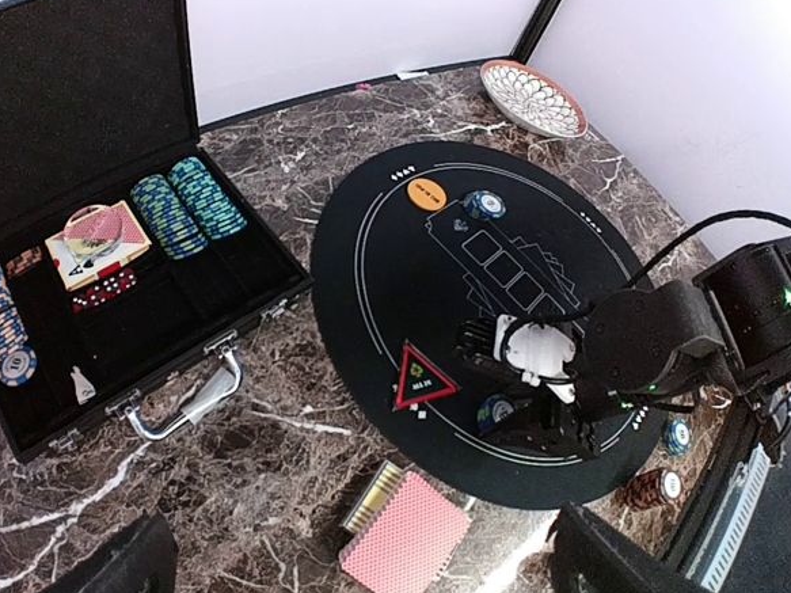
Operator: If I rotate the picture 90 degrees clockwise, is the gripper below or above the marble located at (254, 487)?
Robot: below
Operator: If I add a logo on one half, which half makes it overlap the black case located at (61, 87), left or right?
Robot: left
